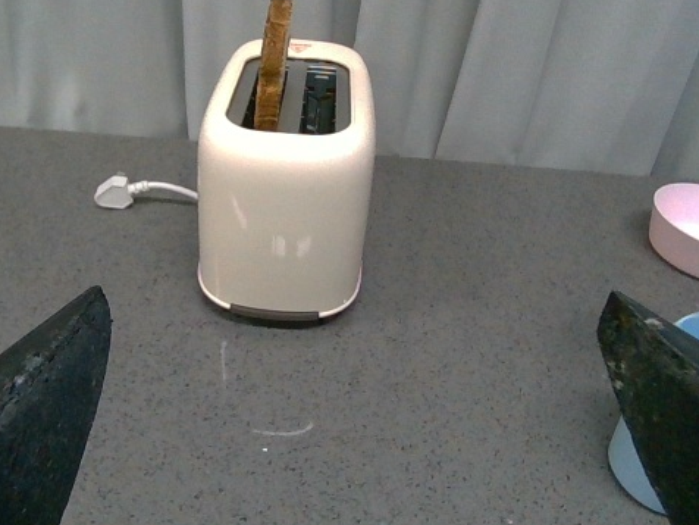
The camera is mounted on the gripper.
- How wide does the cream toaster at column 281, row 196 measure in metres?
- 0.121 metres.
- How far is the grey table at column 488, row 297 from me, looking through this camera in metres?
- 0.519 metres.
- Estimate the real-world distance between the cream toaster at column 281, row 196 and the grey table at column 488, row 297. I need it in metres.
- 0.232 metres.
